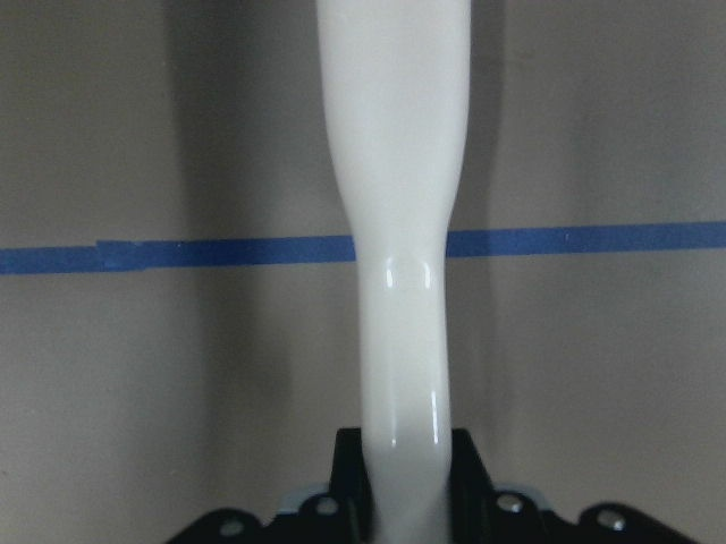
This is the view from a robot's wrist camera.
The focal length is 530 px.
Q1. i need the depth for the point at 85,470
Report lengths in cm. No need to be exact. Format: JSON
A1. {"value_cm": 21}

Q2. The point at 111,492 — depth (cm)? No need to be exact. Format: JSON
A2. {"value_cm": 21}

Q3. how far apart the point at 111,492 and the point at 137,110
Report lengths in cm. No need to be exact. Format: JSON
A3. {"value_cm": 15}

Q4. Is the point at 79,473 farther from the camera than the point at 306,100? Format: JSON
A4. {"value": true}

Q5. The point at 306,100 and the point at 85,470: distance (cm)? No need to be exact. Format: JSON
A5. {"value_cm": 17}

Q6. Give me the range from the camera to the point at 144,283. Report lengths in cm. No need to be exact. Format: JSON
A6. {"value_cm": 20}

